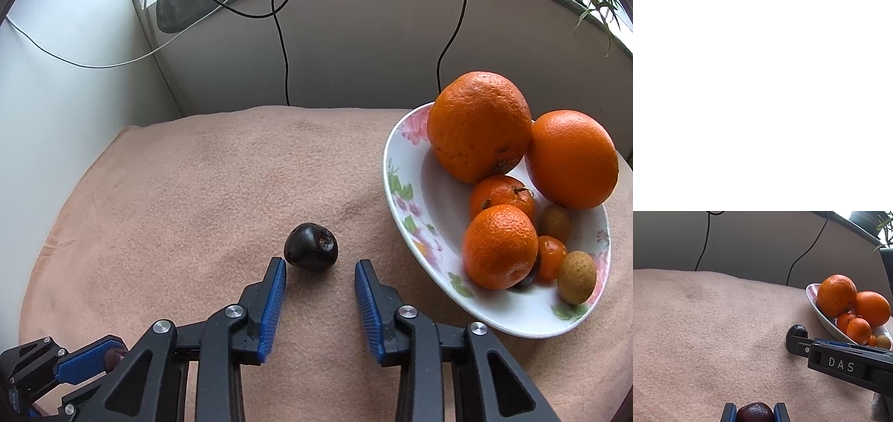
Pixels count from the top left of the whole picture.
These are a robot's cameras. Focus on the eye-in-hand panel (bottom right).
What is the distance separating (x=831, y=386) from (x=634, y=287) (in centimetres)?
28.2

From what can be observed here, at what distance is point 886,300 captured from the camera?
0.293m

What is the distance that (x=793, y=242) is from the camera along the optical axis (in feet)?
1.514

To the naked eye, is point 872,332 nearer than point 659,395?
No

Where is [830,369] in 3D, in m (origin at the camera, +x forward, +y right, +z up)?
(0.123, 0.047, -0.035)

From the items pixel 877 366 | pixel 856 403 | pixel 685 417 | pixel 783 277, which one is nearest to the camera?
pixel 877 366

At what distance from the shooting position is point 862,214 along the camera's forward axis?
541mm

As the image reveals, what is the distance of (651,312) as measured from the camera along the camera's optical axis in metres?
0.193

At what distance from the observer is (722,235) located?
0.401 metres

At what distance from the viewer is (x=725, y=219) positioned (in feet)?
1.251

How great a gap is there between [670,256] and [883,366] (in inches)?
17.32

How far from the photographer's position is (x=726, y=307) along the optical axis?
242mm

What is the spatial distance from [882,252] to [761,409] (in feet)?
0.445

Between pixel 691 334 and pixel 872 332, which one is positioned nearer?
pixel 691 334

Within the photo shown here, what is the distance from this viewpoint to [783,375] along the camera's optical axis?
183 mm

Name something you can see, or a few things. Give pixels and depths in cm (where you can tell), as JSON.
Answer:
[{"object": "plate", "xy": [813, 298]}, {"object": "black plum", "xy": [797, 332], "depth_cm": 21.5}, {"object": "pink cloth", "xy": [650, 345], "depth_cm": 15.8}, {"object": "potted plant", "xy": [868, 214], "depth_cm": 52.6}, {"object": "dark red plum", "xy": [755, 420], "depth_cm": 9.9}]

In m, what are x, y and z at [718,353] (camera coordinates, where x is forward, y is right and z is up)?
(0.177, -0.042, -0.035)

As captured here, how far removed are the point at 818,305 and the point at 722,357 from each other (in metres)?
0.188
